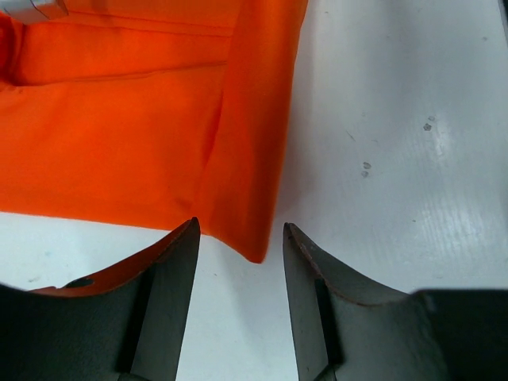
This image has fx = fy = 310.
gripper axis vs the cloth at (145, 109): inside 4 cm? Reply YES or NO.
NO

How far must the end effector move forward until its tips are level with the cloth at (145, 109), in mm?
99

